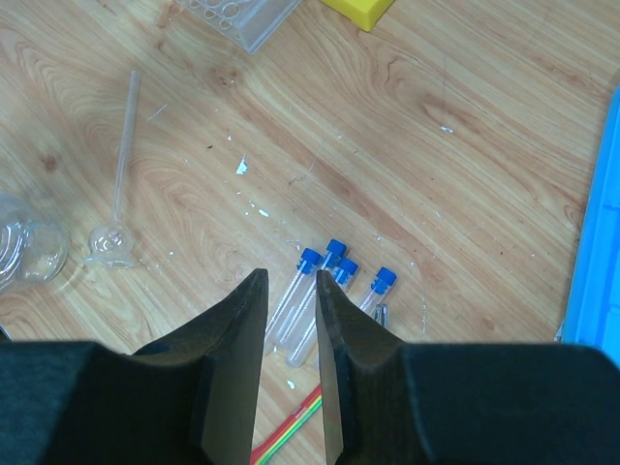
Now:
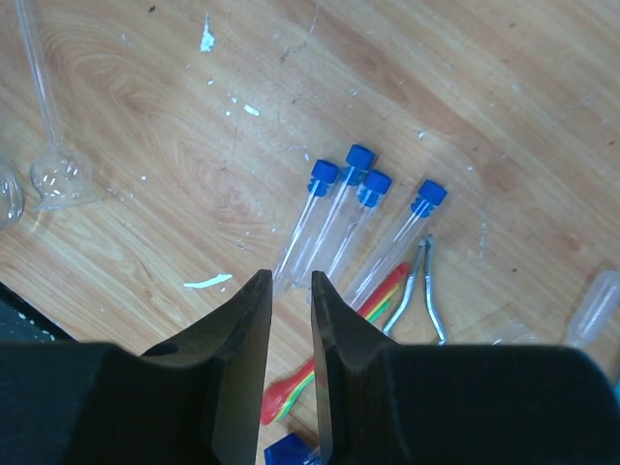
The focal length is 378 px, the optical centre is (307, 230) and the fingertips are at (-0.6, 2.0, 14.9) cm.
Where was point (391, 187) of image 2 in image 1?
[357, 272]
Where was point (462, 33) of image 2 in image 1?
[403, 180]
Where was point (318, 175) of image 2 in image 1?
[306, 257]
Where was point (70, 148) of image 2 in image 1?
[123, 224]
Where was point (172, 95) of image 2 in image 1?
[210, 198]
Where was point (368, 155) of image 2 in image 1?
[342, 246]
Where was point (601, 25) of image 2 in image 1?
[481, 184]
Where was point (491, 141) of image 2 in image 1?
[425, 246]
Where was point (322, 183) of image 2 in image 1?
[308, 263]
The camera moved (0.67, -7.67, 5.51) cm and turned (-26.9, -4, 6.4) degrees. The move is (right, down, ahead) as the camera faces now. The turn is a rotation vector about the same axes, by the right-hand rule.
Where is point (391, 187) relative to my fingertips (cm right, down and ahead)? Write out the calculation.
Same point in image 1: (357, 272)
Lens distortion: small
Without the rotation = (357, 272) rotated by (26.9, 4, -6.4) degrees = (383, 80)
Parallax in y = 80 - 187 = -107 px
Pixels from centre = 80 - 230 = -150 px
Depth = (focal length × move down - pixels from centre × move ahead) / parallax = (378 × (-7.67) - (-150) × 5.51) / (-107) = (-2899.26 - (-826.5)) / (-107) = -2072.76 / (-107) = 19.4 cm
Right of the camera = (x - centre x) × depth / focal length = (391 - 307) × 19.4 / 378 = 4.3 cm
Down from the camera = (y - centre y) × depth / focal length = (187 - 230) × 19.4 / 378 = -2.2 cm
From the fingertips = (right, down, depth) - fingertips = (4.3, -2.2, 19.4) - (-0.6, 2.0, 14.9) = (4.9, -4.2, 4.5) cm
Is that point where the fingertips would close? no
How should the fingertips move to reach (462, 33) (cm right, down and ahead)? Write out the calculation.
Same point in image 1: (403, 180)
Lens distortion: small
Without the rotation = (403, 180) rotated by (26.9, 4, -6.4) degrees = (437, -49)
Parallax in y = -49 - 33 = -82 px
Pixels from centre = -49 - 230 = -279 px
Depth = (focal length × move down - pixels from centre × move ahead) / parallax = (378 × (-7.67) - (-279) × 5.51) / (-82) = (-2899.26 - (-1537.29)) / (-82) = -1361.97 / (-82) = 16.6 cm
Right of the camera ≈ 6.9 cm
Down from the camera ≈ -8.8 cm
From the fingertips = (right, down, depth) - fingertips = (6.9, -8.8, 16.6) - (-0.6, 2.0, 14.9) = (7.5, -10.8, 1.7) cm
Is that point where the fingertips would close? no
